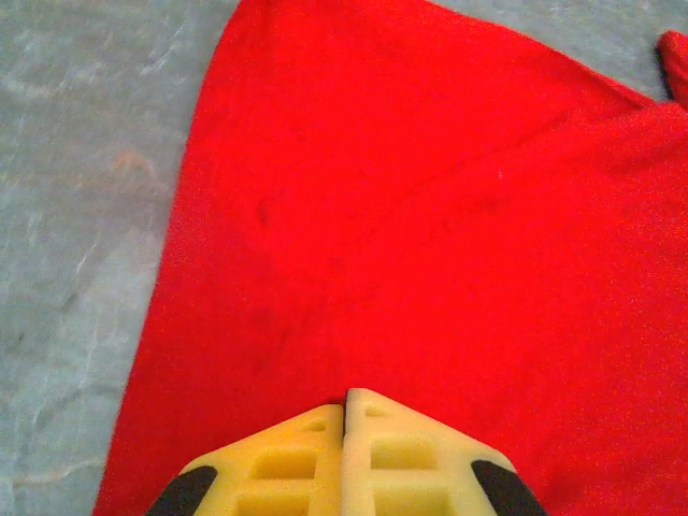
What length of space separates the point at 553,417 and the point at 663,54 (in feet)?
1.17

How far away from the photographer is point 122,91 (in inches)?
8.50

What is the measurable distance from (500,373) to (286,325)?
0.389 feet

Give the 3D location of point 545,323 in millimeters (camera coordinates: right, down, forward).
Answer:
(121, 37, 246)

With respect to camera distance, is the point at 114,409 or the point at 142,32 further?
the point at 142,32

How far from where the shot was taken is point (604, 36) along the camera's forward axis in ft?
1.20

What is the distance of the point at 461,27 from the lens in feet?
0.97

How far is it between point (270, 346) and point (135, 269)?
7.1 centimetres

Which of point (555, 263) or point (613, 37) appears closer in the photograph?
point (555, 263)

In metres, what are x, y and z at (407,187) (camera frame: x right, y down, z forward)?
(0.040, -0.041, 0.243)

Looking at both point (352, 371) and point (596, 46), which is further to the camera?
point (596, 46)

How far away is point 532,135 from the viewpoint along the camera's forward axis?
283mm

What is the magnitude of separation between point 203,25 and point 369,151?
12.0 cm

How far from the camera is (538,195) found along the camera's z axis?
0.27m

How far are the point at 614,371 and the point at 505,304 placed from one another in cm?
7.7

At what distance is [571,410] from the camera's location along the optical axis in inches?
9.03

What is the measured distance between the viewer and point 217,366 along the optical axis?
0.18 meters

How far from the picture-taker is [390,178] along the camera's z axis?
242mm

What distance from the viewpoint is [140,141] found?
211 millimetres

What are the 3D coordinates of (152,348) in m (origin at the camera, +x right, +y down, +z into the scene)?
(-0.082, 0.039, 0.185)

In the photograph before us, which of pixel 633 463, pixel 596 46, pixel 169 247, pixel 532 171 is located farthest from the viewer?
pixel 596 46

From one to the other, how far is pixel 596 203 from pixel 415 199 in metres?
0.14

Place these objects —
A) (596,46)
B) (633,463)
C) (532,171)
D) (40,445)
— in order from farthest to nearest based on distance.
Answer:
(596,46) > (532,171) > (633,463) > (40,445)
